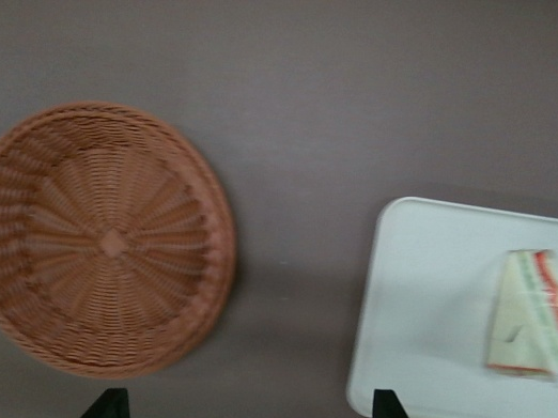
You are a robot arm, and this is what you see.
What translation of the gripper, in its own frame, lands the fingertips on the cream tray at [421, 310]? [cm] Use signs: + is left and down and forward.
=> [-17.3, 5.7, 31.4]
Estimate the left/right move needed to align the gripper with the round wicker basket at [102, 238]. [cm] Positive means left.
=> 19.6
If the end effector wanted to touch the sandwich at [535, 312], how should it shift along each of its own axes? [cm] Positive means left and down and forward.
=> [-26.6, 4.1, 24.9]
